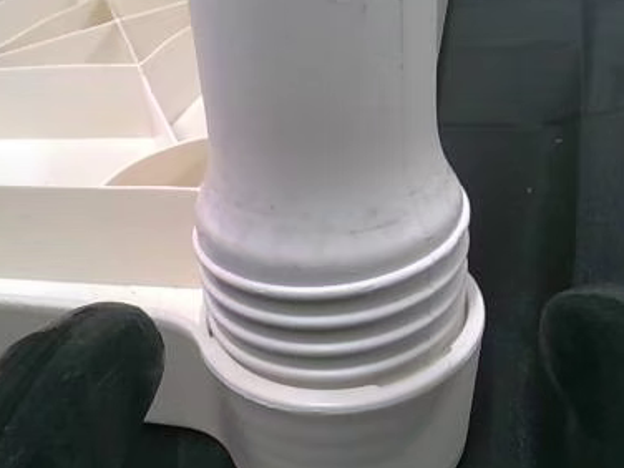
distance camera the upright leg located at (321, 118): 0.093 metres
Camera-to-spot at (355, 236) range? 0.100 metres
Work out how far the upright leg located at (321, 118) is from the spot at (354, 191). 0.012 metres
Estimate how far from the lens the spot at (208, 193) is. 0.109 metres
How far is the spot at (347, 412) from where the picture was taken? 0.110 metres
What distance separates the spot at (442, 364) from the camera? 0.115 metres
